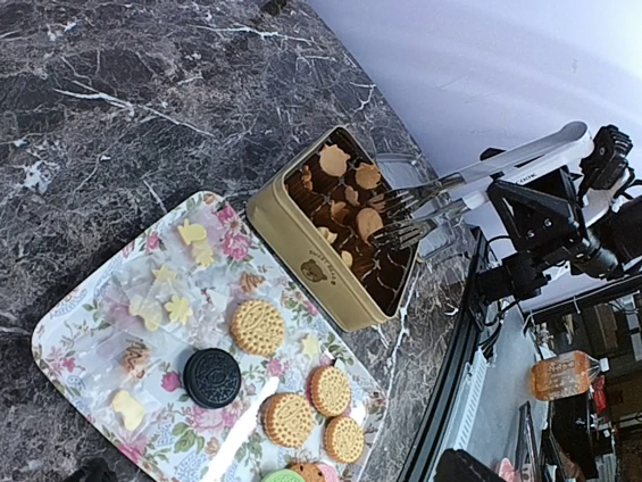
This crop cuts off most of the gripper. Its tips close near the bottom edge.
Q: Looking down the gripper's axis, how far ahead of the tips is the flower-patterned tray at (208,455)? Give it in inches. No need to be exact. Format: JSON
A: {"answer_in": 5}
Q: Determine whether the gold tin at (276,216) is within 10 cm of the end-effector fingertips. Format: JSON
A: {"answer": false}
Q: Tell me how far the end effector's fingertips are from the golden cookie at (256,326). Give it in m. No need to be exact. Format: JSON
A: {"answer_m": 0.23}
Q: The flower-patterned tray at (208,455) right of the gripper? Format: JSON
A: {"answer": false}
